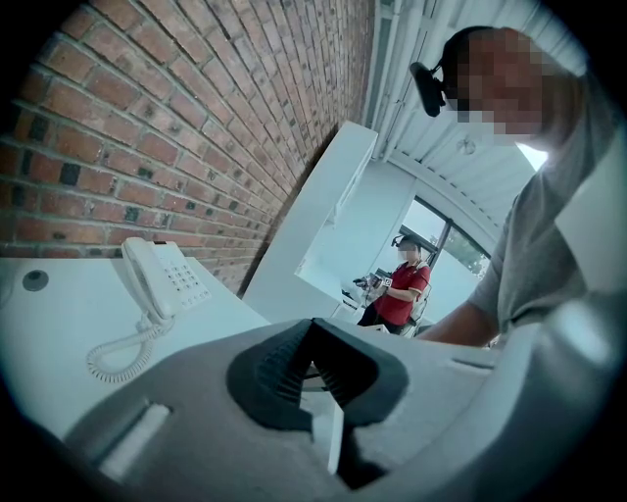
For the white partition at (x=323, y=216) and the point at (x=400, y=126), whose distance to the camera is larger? the point at (x=400, y=126)
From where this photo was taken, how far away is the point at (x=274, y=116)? about 46.0 cm
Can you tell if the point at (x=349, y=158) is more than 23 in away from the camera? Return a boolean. true
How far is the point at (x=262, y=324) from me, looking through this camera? about 37.5 cm
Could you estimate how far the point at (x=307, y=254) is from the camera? about 94.9 cm
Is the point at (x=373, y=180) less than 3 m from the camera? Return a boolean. true
